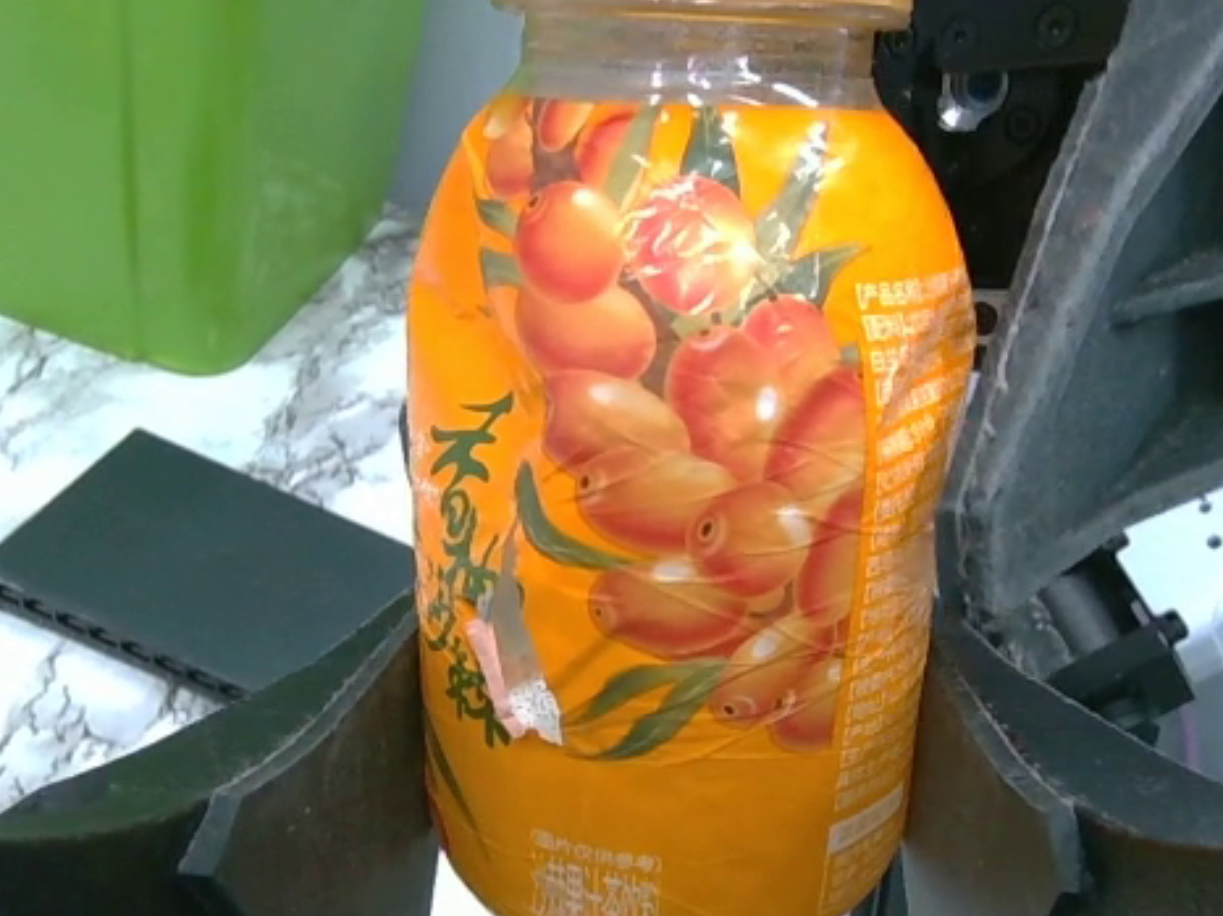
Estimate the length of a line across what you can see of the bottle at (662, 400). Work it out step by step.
True size ≈ 5.5 cm
Endpoints: (410, 400), (961, 400)
Apparent size = 961 − 410 = 551 px
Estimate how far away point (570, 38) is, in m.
0.093
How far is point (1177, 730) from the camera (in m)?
0.608
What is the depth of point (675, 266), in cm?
8.8
